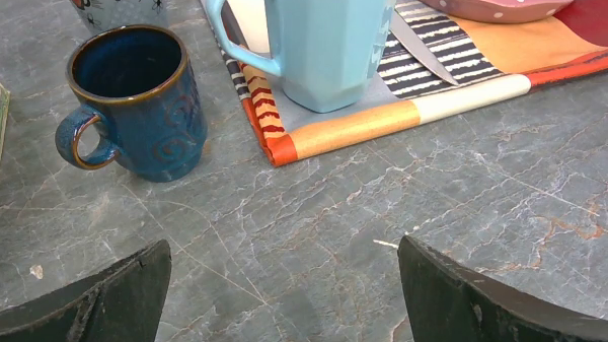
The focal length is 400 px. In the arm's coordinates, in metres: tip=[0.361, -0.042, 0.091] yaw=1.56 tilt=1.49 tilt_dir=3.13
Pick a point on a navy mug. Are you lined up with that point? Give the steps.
Navy mug: pixel (132, 80)
Spot straight below the gripper: (293, 319)
Offset right in the image: about -0.099 m
Offset up in the image: about 0.135 m
Image right, in the arm's axes = (cos(yaw), sin(yaw)) = (cos(1.56), sin(1.56)) = (0.011, 1.000)
Image up, in the arm's axes = (-sin(yaw), cos(yaw)) = (-1.000, 0.011)
Move = offset right * image right + offset up * image up = -0.099 * (0.011, 1.000) + 0.135 * (-1.000, 0.011) = (-0.136, -0.098) m
New position = tip + move = (0.361, -0.042) + (-0.136, -0.098) = (0.225, -0.140) m
Length of the move = sqrt((-0.136)^2 + (-0.098)^2) = 0.168 m
Lined up (within 0.02 m)? 0.168 >= 0.02, so no
